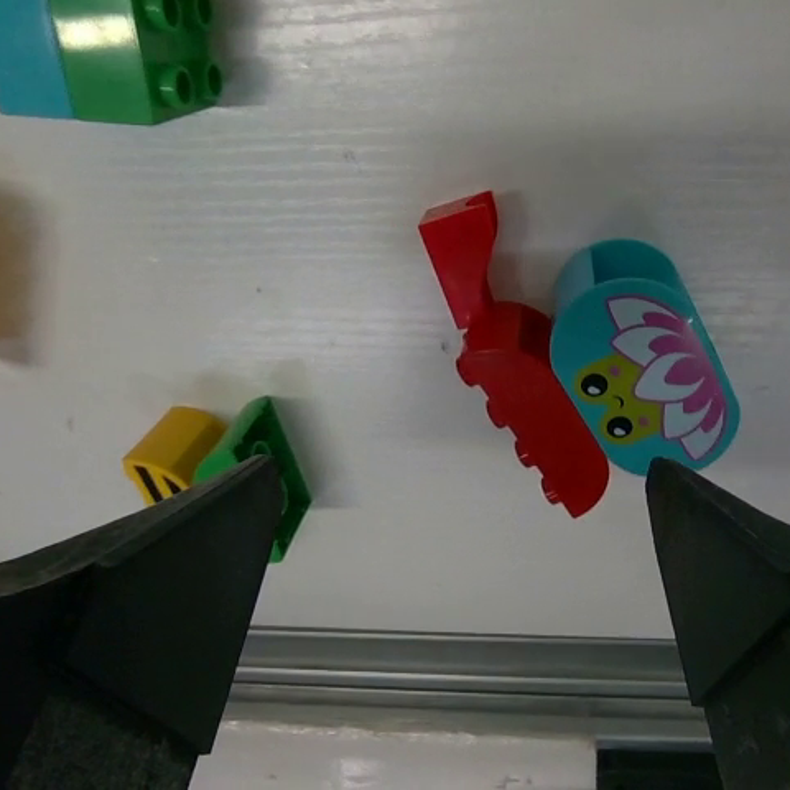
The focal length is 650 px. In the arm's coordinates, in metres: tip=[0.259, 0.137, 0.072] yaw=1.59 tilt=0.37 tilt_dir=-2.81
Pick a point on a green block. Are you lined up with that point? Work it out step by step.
Green block: at (137, 58)
Going straight down, the gripper lands at: (480, 400)
Gap right in the picture ≈ -0.074 m
Gap up in the picture ≈ 0.084 m
Picture right, in the arm's axes = (cos(yaw), sin(yaw)) = (cos(1.59), sin(1.59)) = (-0.019, 1.000)
Picture up, in the arm's axes = (-sin(yaw), cos(yaw)) = (-1.000, -0.019)
Move = gap right × picture right + gap up × picture up = -0.074 × (-0.019, 1.000) + 0.084 × (-1.000, -0.019) = (-0.083, -0.076) m
Target = tip + move = (0.259, 0.137) + (-0.083, -0.076) = (0.176, 0.061) m
Length of the move = √((-0.083)² + (-0.076)²) = 0.113 m
Lined up (within 0.02 m)? 0.113 ≥ 0.02, so no
